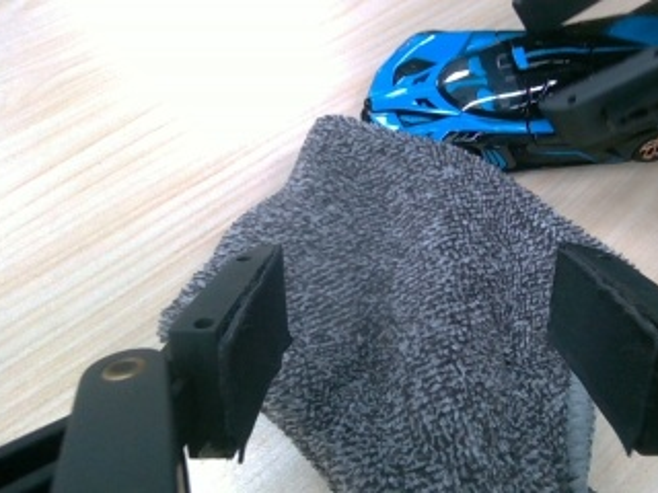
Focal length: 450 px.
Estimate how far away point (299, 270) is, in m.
0.140
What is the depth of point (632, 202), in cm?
18.5
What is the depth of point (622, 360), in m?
0.073
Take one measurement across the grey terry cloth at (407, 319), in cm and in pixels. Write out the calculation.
Actual size: about 12.4 cm
Edges: (260, 204), (588, 462)
Size in pixels = sqrt((588 - 260)^2 + (462 - 204)^2) = 417 px
